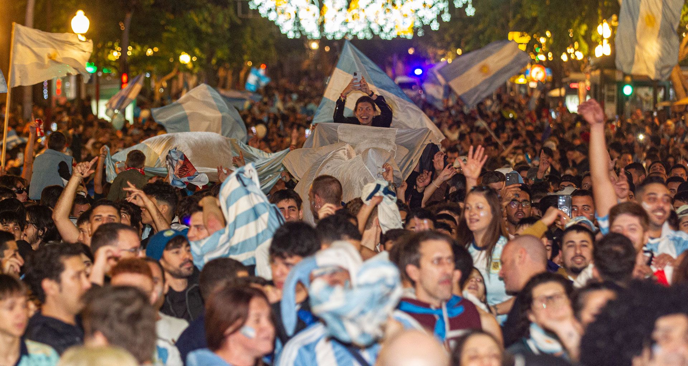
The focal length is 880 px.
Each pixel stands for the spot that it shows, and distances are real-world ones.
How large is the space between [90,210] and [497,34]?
3519 cm

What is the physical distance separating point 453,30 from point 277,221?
181 ft

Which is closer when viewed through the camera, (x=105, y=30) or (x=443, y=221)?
(x=443, y=221)

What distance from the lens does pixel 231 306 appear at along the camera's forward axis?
4438 mm

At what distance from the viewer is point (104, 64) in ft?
116

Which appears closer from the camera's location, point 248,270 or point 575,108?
point 248,270

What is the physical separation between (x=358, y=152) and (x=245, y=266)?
5.02 metres

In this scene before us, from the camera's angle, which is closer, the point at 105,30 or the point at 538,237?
the point at 538,237

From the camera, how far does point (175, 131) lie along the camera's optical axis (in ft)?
51.3

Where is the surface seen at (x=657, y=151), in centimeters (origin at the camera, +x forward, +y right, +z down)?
(1617, 574, -58)

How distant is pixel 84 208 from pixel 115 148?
6.49 meters

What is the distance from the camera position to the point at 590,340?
13.6ft

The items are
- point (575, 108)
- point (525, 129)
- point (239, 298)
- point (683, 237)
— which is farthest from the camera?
point (575, 108)

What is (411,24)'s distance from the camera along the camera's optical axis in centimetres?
4688

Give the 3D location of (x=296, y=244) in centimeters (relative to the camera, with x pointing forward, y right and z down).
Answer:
(534, -29, 37)

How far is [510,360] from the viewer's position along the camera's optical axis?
431 centimetres

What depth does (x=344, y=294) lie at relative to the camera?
3871 mm

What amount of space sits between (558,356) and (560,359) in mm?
204

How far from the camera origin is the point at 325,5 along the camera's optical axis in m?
44.0

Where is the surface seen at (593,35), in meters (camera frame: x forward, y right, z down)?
(25.22, 7.15, -4.21)

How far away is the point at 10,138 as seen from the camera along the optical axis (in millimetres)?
17359

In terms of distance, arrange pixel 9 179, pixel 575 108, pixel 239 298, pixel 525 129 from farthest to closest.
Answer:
pixel 575 108 → pixel 525 129 → pixel 9 179 → pixel 239 298

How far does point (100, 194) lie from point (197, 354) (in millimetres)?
8516
